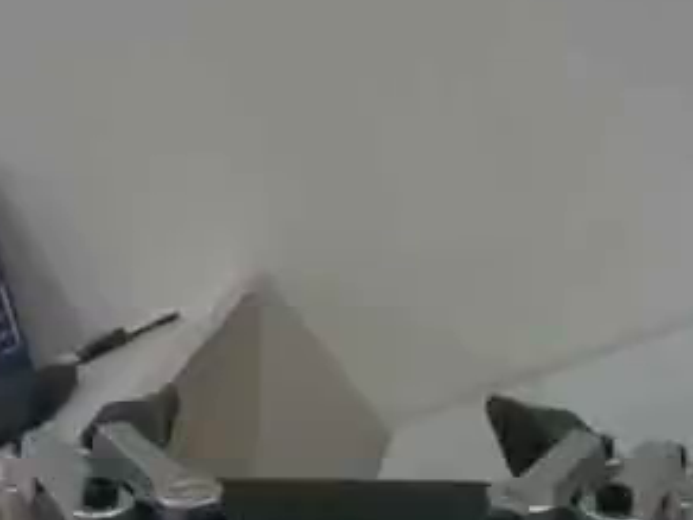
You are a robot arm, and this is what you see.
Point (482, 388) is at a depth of 30.0in.
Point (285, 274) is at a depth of 30.2in.
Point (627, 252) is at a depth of 27.2in.
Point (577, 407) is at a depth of 25.9in.
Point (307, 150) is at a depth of 28.4in.
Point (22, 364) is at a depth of 30.3in.
